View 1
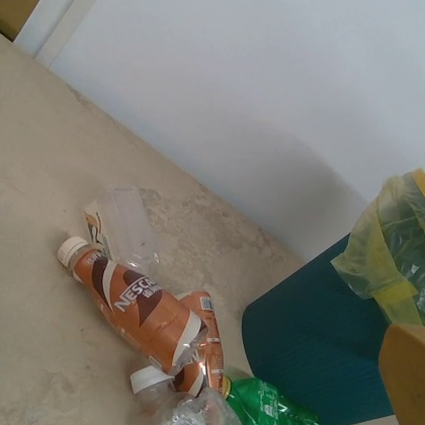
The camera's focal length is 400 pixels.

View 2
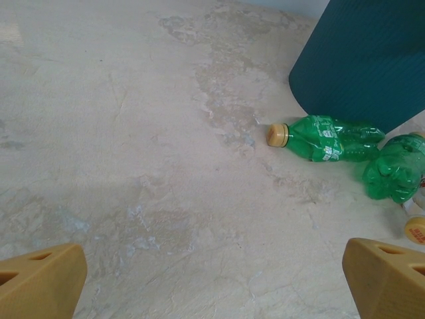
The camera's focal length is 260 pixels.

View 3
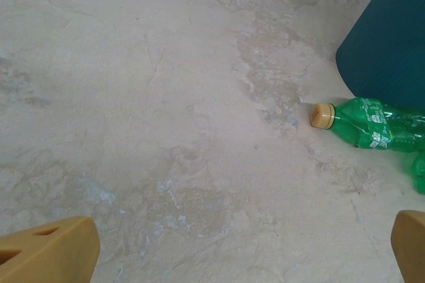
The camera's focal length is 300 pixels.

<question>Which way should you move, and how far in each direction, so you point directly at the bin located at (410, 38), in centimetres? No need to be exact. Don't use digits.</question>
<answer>Twenty centimetres to the right and zero centimetres up.</answer>
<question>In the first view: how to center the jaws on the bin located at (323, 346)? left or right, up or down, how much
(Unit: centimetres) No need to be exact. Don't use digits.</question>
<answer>Seventeen centimetres to the right and twenty-eight centimetres down.</answer>
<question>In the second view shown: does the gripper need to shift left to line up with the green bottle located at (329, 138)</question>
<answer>No.</answer>
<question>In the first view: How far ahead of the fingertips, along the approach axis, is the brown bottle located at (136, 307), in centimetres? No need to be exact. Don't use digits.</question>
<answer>Twenty centimetres.</answer>
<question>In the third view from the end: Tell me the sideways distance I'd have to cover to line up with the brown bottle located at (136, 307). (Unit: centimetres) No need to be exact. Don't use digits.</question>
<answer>Four centimetres to the left.</answer>
